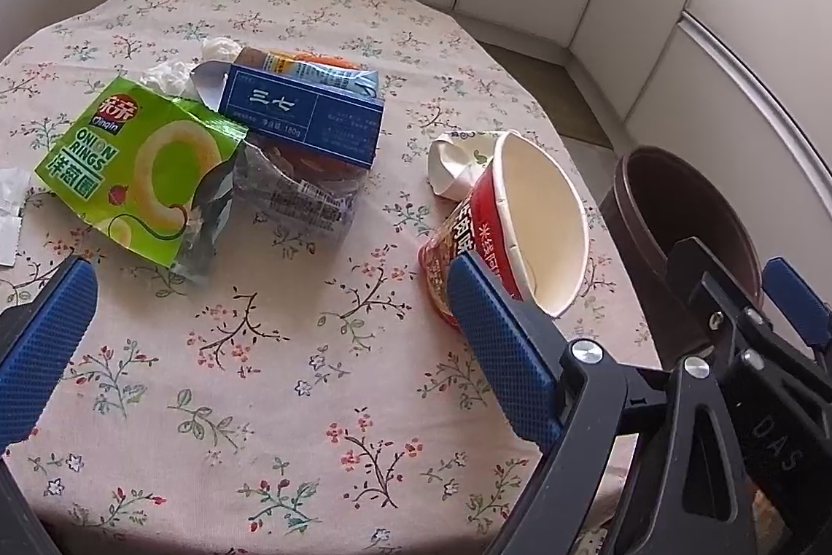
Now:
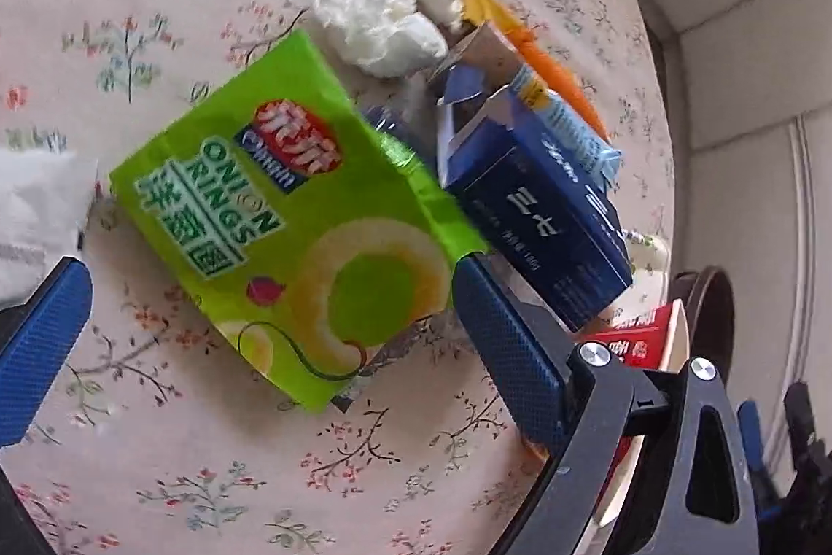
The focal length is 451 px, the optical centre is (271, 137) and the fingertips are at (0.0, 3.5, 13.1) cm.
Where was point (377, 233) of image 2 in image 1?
[164, 133]
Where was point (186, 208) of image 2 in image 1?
[71, 165]
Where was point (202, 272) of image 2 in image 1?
[83, 197]
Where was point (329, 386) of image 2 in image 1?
[170, 244]
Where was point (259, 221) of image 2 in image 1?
[105, 153]
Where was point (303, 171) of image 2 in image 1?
[121, 120]
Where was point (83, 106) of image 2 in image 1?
[23, 157]
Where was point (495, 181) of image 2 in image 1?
[239, 94]
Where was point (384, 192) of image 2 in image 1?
[163, 112]
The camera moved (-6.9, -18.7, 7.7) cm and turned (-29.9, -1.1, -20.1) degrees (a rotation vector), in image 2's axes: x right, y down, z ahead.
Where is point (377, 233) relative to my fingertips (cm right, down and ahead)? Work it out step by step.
Match in image 1: (164, 133)
Lens distortion: small
Corrected for the turn = (164, 133) rotated by (29.9, 1.1, 20.1) degrees = (210, -167)
Disparity in y = -167 - 233 = -400 px
Pixels from centre = -167 - 137 = -304 px
Depth = (focal length * move down - pixels from centre * move ahead) / disparity = (451 * (-18.7) - (-304) * 7.7) / (-400) = (-8433.7 - (-2340.8)) / (-400) = -6092.9 / (-400) = 15.2 cm
Right of the camera ~ 3.7 cm
Down from the camera ~ 3.4 cm
Offset = (right, down, depth) - fingertips = (3.7, 3.4, 15.2) - (0.0, 3.5, 13.1) = (3.7, -0.1, 2.1) cm
Between the fingers? no
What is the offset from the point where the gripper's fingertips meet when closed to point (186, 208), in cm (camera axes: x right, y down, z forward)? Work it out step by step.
Match in image 1: (71, 165)
Lens distortion: small
Corrected for the turn = (71, 165) rotated by (29.9, 1.1, 20.1) degrees = (99, -166)
Disparity in y = -166 - 208 = -374 px
Pixels from centre = -166 - 137 = -303 px
Depth = (focal length * move down - pixels from centre * move ahead) / disparity = (451 * (-18.7) - (-303) * 7.7) / (-374) = (-8433.7 - (-2333.1)) / (-374) = -6100.6 / (-374) = 16.3 cm
Right of the camera = (x - centre x) * depth / focal length = (186 - 271) * 16.3 / 451 = -3.1 cm
Down from the camera = (y - centre y) * depth / focal length = (208 - 137) * 16.3 / 451 = 2.6 cm
Offset = (right, down, depth) - fingertips = (-3.1, 2.6, 16.3) - (0.0, 3.5, 13.1) = (-3.1, -0.9, 3.2) cm
Between the fingers? no
